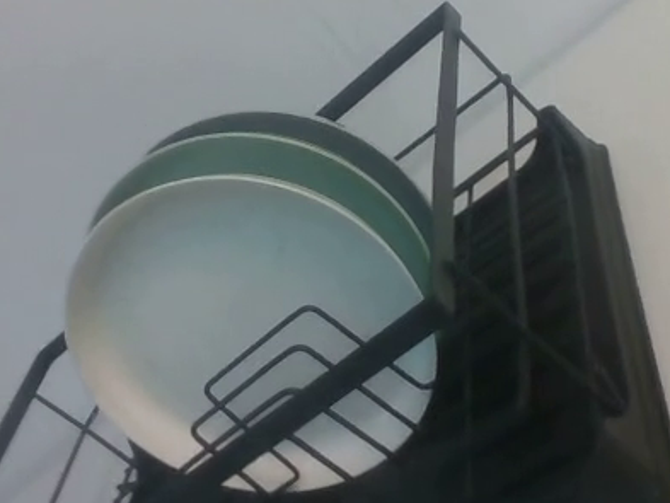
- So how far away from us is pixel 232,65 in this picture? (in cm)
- Roughly 77.5 cm.
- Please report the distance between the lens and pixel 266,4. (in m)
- 0.748 m, roughly.
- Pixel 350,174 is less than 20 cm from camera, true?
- no
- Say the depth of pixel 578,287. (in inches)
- The camera is 17.8 in from pixel 578,287.
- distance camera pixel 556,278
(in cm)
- Roughly 47.4 cm from the viewpoint.
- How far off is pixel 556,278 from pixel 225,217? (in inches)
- Roughly 6.2 in in a straight line.
